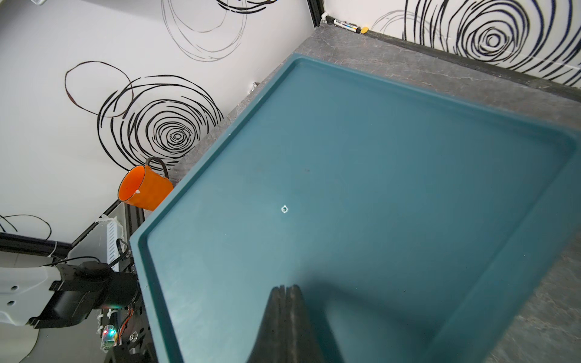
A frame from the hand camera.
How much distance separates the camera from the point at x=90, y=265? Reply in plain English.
The point at x=90, y=265 appears at a camera distance of 36.8 centimeters.
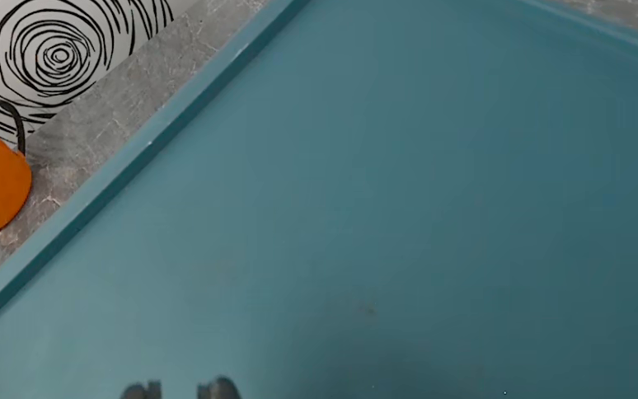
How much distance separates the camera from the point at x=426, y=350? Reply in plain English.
The point at x=426, y=350 appears at a camera distance of 11.2 centimeters.
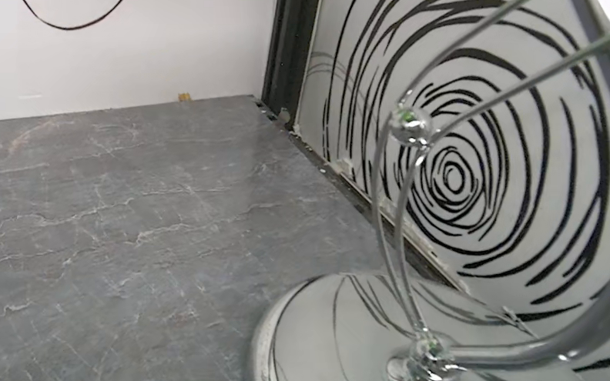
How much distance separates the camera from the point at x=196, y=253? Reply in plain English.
The point at x=196, y=253 appears at a camera distance of 32.3 centimeters.
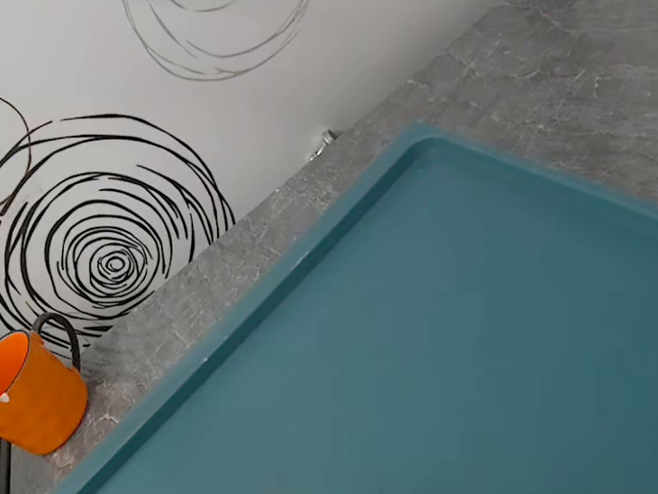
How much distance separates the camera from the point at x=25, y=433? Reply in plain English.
The point at x=25, y=433 appears at a camera distance of 49.7 centimeters.
